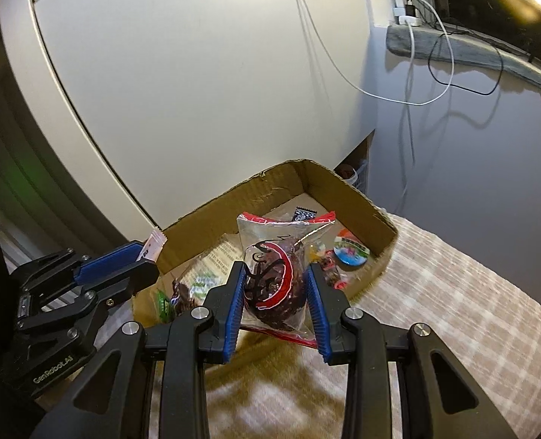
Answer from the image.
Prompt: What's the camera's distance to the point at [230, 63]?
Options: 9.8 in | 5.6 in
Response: 9.8 in

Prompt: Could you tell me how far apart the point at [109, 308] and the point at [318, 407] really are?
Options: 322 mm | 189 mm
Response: 189 mm

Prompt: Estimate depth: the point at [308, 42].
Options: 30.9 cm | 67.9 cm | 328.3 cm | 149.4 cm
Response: 30.9 cm

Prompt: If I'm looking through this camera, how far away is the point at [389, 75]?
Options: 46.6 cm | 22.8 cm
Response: 46.6 cm

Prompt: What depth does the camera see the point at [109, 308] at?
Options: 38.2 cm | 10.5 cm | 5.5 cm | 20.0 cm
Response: 10.5 cm

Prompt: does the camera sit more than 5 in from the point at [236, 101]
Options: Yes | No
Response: Yes

